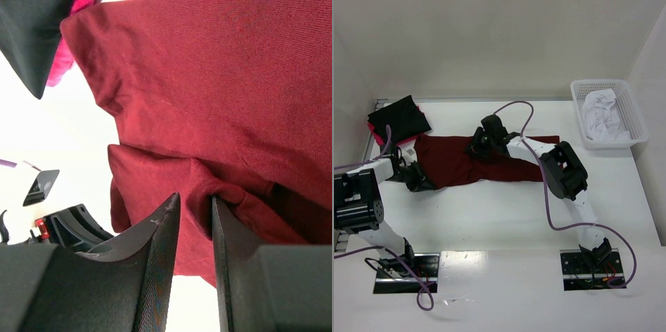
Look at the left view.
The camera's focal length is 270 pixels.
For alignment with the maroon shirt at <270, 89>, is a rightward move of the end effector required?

Yes

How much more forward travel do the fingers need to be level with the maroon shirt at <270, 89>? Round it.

3 cm

